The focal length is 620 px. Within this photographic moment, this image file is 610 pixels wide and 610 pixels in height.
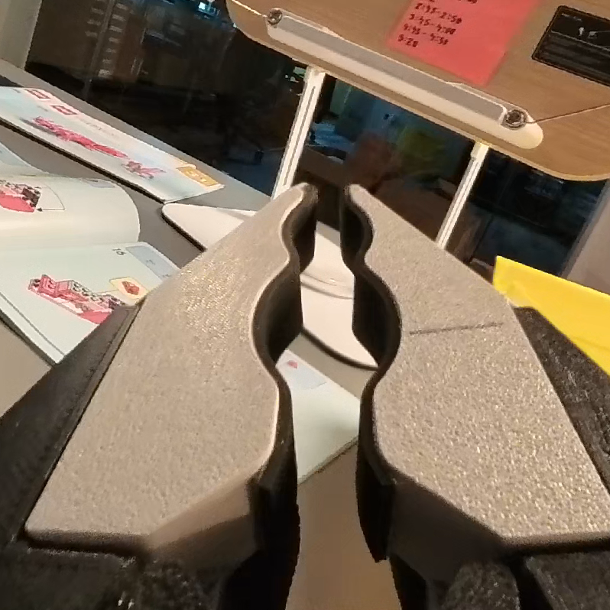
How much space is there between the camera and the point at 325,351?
14.69 inches

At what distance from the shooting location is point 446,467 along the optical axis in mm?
73

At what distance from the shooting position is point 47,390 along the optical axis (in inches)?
3.34

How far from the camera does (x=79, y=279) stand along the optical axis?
330 millimetres

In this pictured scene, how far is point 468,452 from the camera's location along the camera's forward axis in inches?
2.93

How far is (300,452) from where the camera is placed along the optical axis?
10.79 inches

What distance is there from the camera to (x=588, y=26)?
0.362 meters
